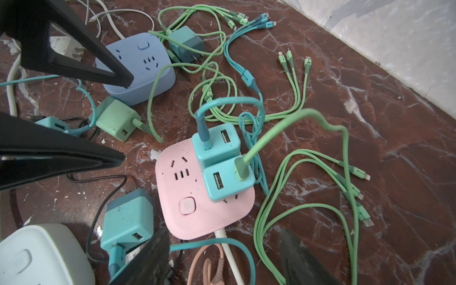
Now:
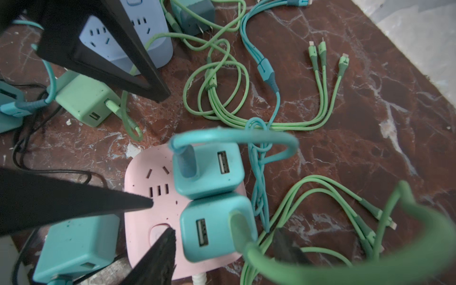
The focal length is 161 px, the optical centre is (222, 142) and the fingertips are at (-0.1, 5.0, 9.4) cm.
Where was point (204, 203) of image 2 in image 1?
[216, 163]
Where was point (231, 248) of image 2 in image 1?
[240, 186]
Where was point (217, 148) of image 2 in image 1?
[220, 128]
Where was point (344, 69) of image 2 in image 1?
[309, 68]
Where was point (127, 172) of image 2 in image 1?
[156, 165]
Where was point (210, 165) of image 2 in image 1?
[217, 139]
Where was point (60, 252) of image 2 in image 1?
[116, 227]
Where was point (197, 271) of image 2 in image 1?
[218, 227]
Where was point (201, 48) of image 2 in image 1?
[197, 70]
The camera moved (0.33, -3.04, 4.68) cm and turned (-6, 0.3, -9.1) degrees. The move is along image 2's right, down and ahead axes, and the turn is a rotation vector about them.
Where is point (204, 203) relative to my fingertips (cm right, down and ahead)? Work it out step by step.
In image 1: (216, 163)
Lens distortion: small
With the camera's turn undone = (216, 163) rotated by (6, -0.3, 9.1) degrees = (213, 145)
Parallax in y = 145 - 203 = -58 px
Pixels from centre = 145 - 142 = 3 px
Depth = (focal length * move down - pixels from centre * move ahead) / parallax = (161 * (-3.04) - 3 * 4.68) / (-58) = (-489.44 - 14.04) / (-58) = -503.48 / (-58) = 8.7 cm
Right of the camera ≈ -1.0 cm
Down from the camera ≈ 3.0 cm
From the fingertips = (right, down, depth) - fingertips = (-1.0, 3.0, 8.7) - (-0.1, 5.0, 9.4) = (-0.9, -2.0, -0.7) cm
Would the fingertips close on that exact spot? no
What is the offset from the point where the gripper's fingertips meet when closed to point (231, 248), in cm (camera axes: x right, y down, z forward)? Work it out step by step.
In image 1: (240, 186)
Lens distortion: small
With the camera's turn undone = (240, 186) rotated by (6, -0.3, 9.1) degrees = (233, 171)
Parallax in y = 171 - 248 = -77 px
Pixels from centre = 171 - 142 = 29 px
Depth = (focal length * move down - pixels from centre * move ahead) / parallax = (161 * (-3.04) - 29 * 4.68) / (-77) = (-489.44 - 135.72) / (-77) = -625.16 / (-77) = 8.1 cm
Right of the camera ≈ 0.5 cm
Down from the camera ≈ 5.0 cm
From the fingertips = (right, down, depth) - fingertips = (0.5, 5.0, 8.1) - (-0.1, 5.0, 9.4) = (0.6, 0.0, -1.3) cm
Would the fingertips close on that exact spot? yes
